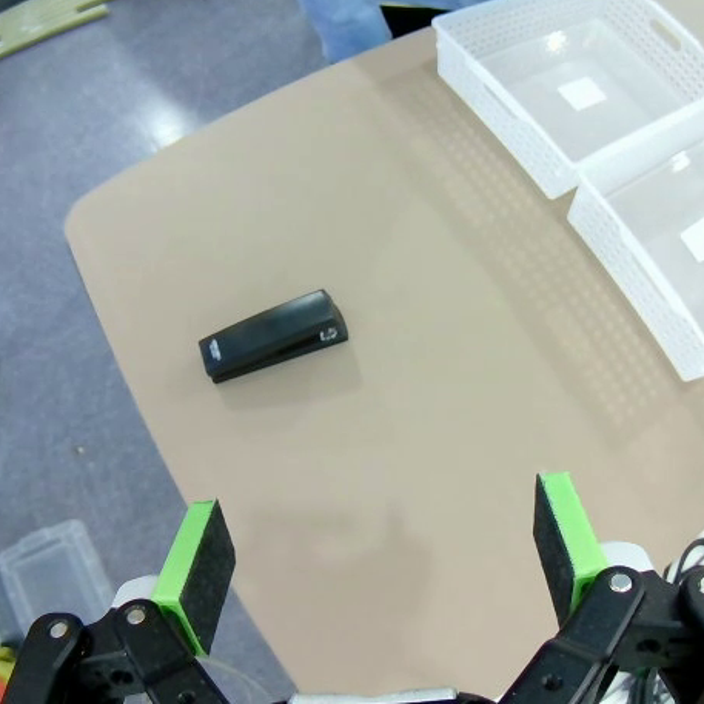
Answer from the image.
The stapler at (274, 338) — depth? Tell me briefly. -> About 43.0 centimetres from the camera.
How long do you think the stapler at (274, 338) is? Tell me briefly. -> Around 11.5 centimetres, longest side.
